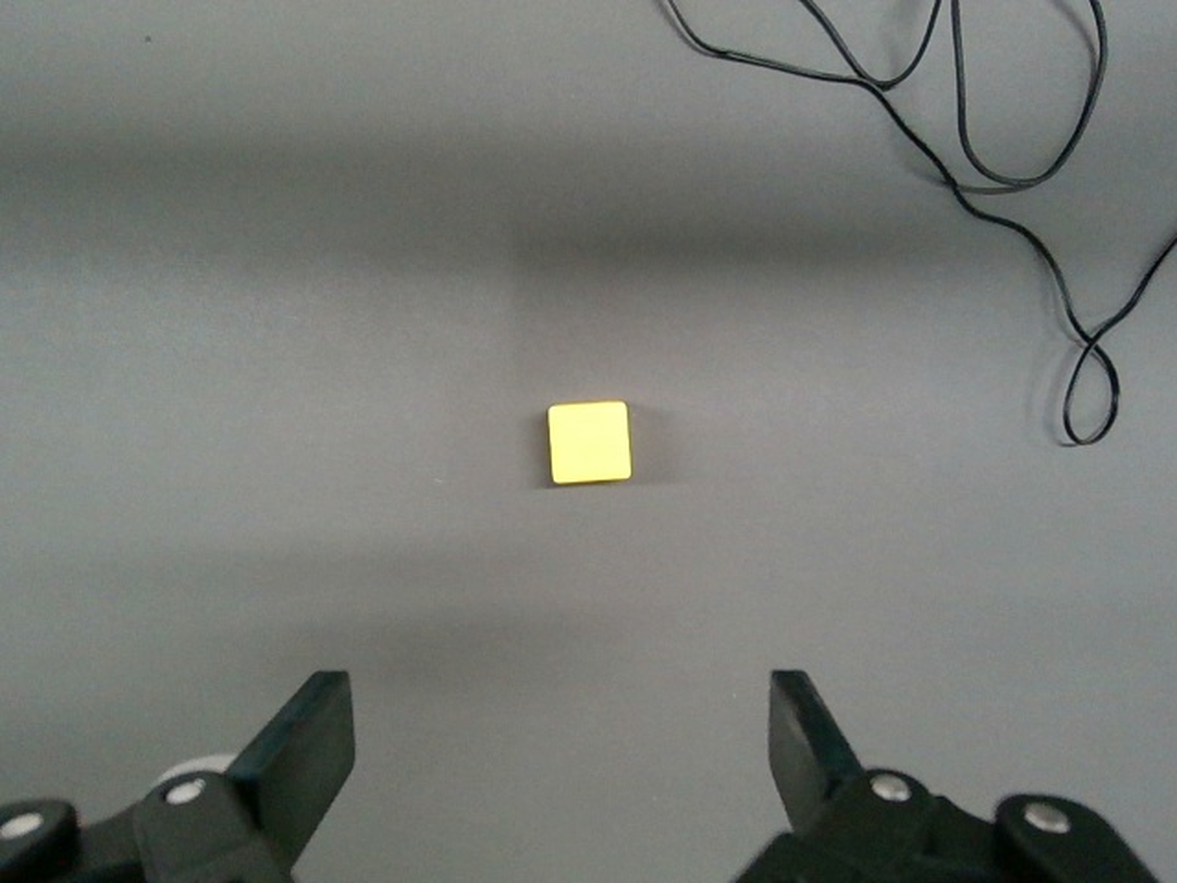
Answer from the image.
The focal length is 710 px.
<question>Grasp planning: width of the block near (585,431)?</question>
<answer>I'd say 5.1 centimeters.</answer>
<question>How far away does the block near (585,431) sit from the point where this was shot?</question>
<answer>Close to 46.0 centimeters.</answer>
